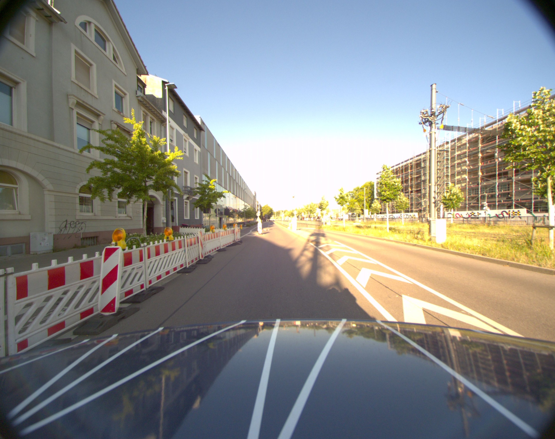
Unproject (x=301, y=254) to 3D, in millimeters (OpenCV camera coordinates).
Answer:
(1106, 1557, 9395)

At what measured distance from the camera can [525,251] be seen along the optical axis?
736 centimetres

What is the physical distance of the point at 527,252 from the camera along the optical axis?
763cm

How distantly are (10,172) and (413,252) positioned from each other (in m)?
17.3

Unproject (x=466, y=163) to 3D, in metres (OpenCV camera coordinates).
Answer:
(44.02, -13.69, 45.73)

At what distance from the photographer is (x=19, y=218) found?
8091mm

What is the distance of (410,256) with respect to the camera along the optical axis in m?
7.94

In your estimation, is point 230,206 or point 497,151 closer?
point 497,151

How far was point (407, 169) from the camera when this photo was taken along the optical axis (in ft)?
238

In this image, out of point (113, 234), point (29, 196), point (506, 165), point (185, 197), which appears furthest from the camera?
point (185, 197)

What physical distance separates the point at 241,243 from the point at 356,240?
8.22m

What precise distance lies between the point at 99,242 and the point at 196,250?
8.86 metres

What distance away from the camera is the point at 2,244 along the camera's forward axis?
7568 mm

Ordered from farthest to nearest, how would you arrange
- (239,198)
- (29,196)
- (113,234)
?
(239,198)
(113,234)
(29,196)

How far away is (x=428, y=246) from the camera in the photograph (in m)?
9.49

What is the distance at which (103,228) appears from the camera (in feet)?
39.4

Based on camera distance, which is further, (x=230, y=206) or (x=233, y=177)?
(x=233, y=177)

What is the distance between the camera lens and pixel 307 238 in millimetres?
15154

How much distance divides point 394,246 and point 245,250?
821 centimetres

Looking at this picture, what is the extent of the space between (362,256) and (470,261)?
3.42 metres

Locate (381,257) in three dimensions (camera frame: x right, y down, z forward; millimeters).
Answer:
(4170, 1457, 7937)

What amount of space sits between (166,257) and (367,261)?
6.67 metres

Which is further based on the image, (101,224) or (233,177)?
(233,177)
